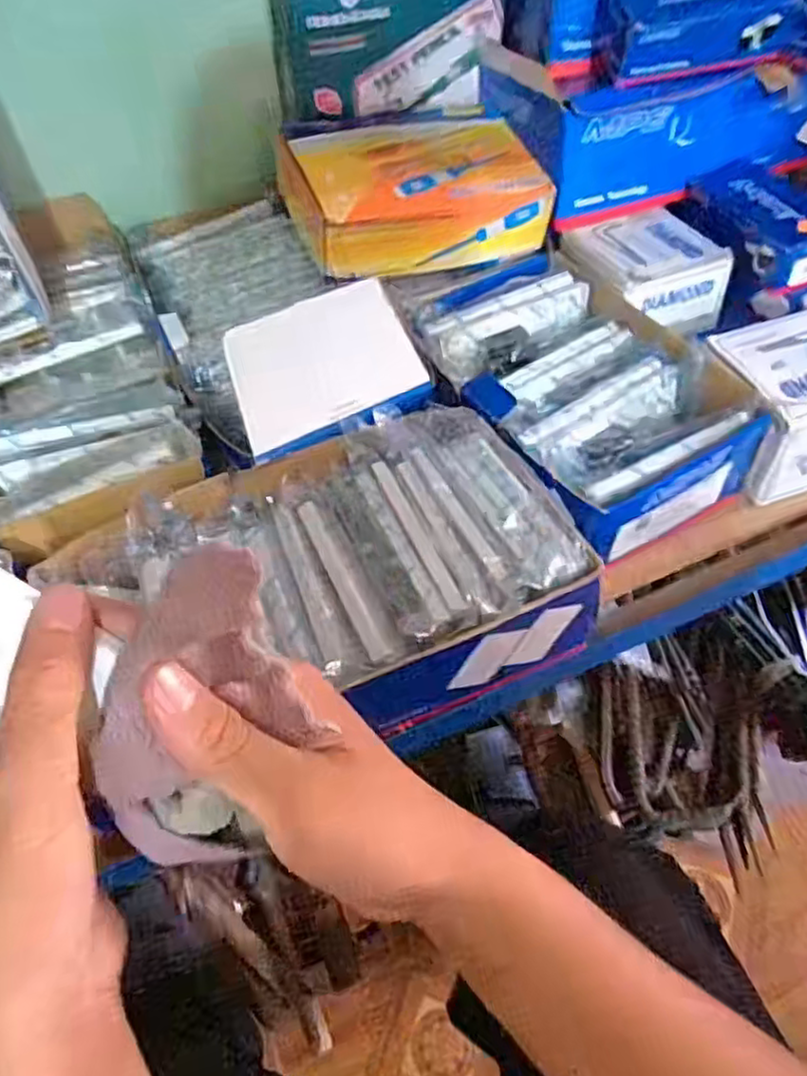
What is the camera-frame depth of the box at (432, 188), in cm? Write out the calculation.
Edges: (288, 212), (549, 178)
Actual span across the view ≈ 20.3 cm
Span in pixels = sqrt((549 - 288)^2 + (212 - 178)^2) = 263 px
Focal length ≈ 690 px
Depth = focal length * actual span / span in pixels = 690 * 20.3 / 263 = 53.3 cm
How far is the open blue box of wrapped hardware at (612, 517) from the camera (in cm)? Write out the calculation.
Edges: (460, 388), (753, 456)
Actual span across the view ≈ 19.8 cm
Span in pixels = sqrt((753 - 460)^2 + (456 - 388)^2) = 301 px
Depth = focal length * actual span / span in pixels = 690 * 19.8 / 301 = 45.4 cm
